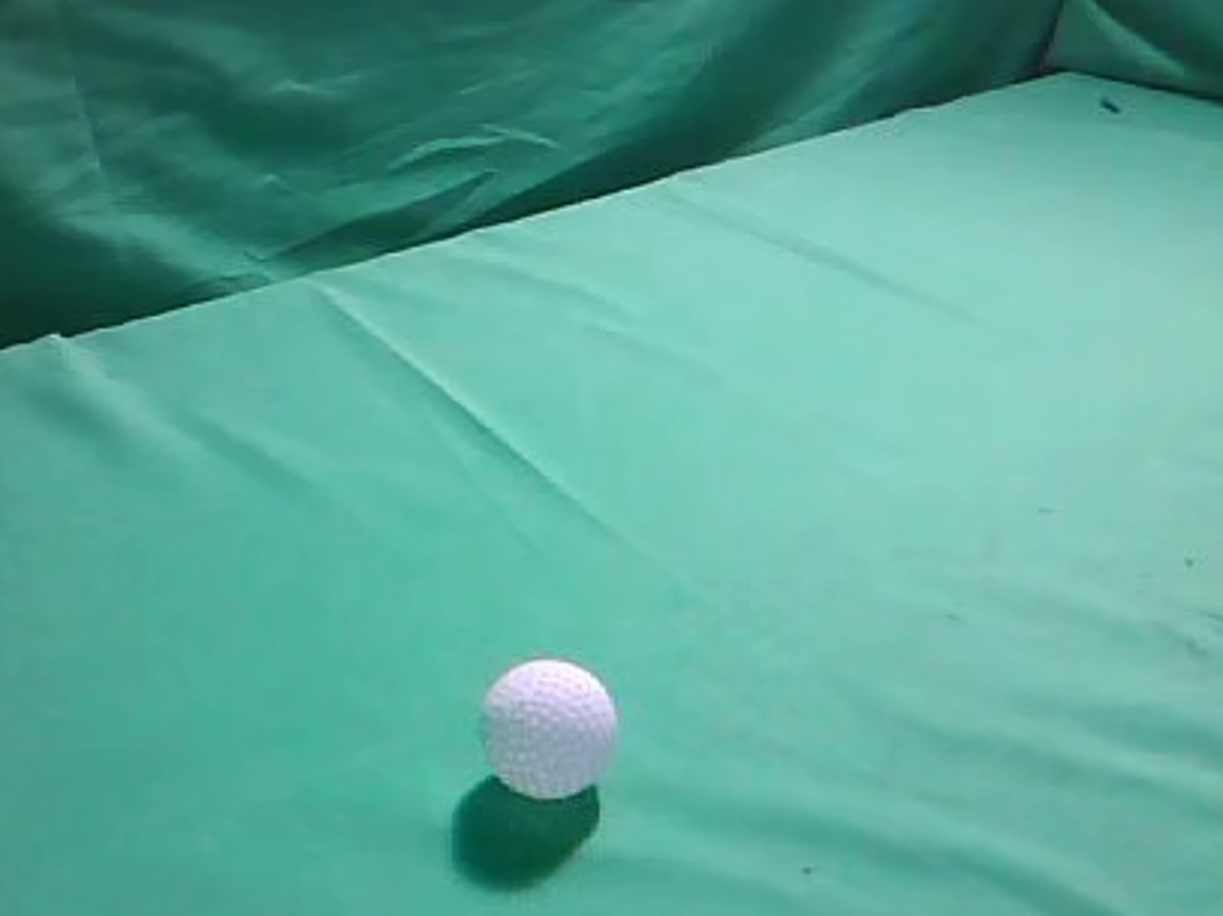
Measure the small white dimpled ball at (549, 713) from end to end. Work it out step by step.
Actual size ≈ 3.8 cm
Edges: (549, 661), (549, 796)
Apparent size = 796 - 661 = 135 px
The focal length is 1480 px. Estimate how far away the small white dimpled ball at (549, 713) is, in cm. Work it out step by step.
Distance from the camera = focal length · actual size / apparent size = 1480 · 3.8 / 135 = 41.7 cm
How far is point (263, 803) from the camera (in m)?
0.437
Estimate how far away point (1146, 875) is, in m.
0.392
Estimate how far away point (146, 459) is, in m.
0.610
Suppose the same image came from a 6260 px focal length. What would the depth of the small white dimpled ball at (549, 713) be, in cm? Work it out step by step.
Distance from the camera = focal length · actual size / apparent size = 6260 · 3.8 / 135 = 176.2 cm
